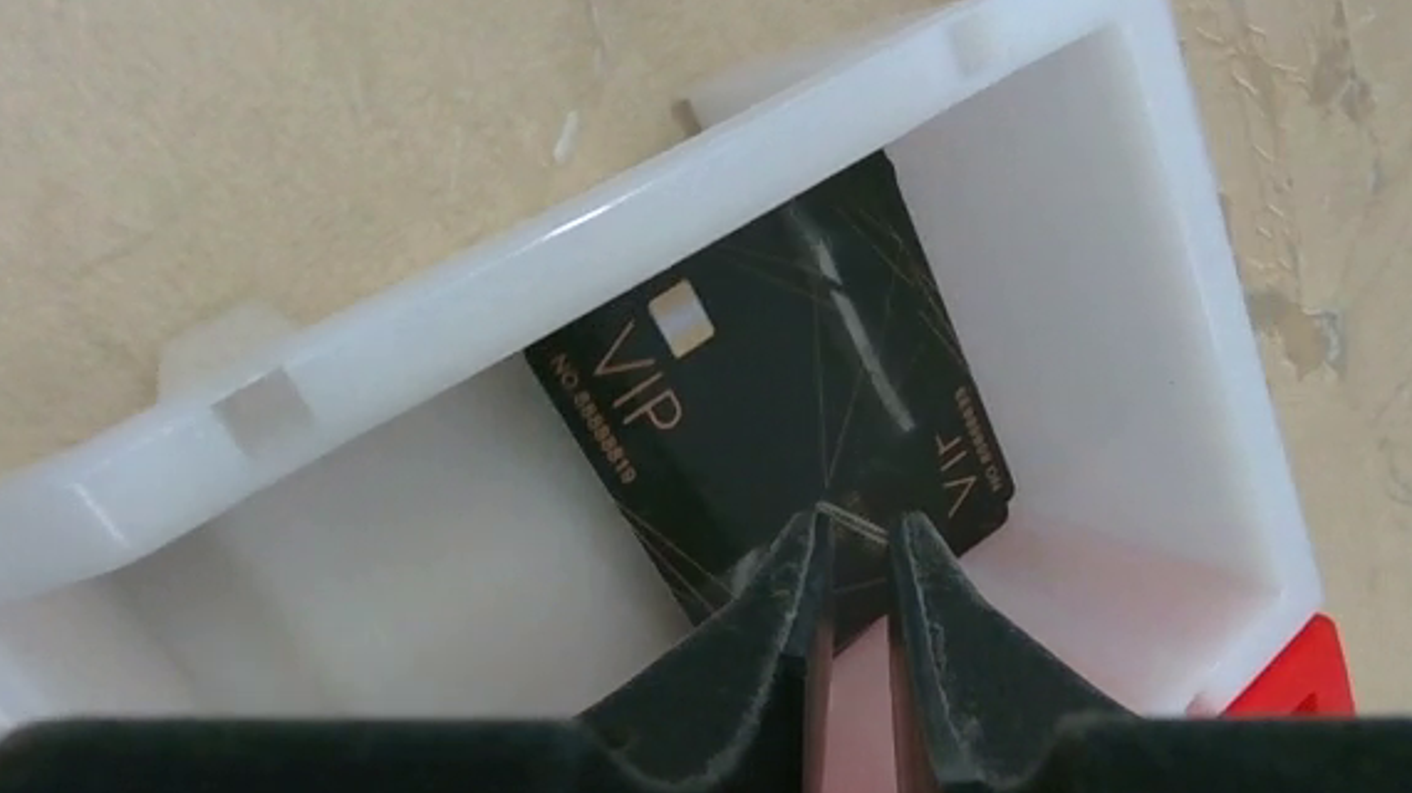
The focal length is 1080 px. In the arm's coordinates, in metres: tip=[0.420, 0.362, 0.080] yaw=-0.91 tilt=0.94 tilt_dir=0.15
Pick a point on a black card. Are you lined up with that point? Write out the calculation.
Black card: at (759, 385)
Where the gripper would land, going straight down: (706, 481)
Error right in the image ≈ 0.010 m
Error up in the image ≈ 0.016 m
Image right, in the arm's axes = (cos(yaw), sin(yaw)) = (cos(-0.91), sin(-0.91)) = (0.614, -0.790)
Image up, in the arm's axes = (-sin(yaw), cos(yaw)) = (0.790, 0.614)
Move = error right * image right + error up * image up = 0.010 * (0.614, -0.790) + 0.016 * (0.790, 0.614) = (0.019, 0.002) m
New position = tip + move = (0.420, 0.362) + (0.019, 0.002) = (0.439, 0.364) m
Distance to move = sqrt(0.019^2 + 0.002^2) = 0.019 m
Lined up (within 0.02 m)? 0.019 < 0.02, so yes
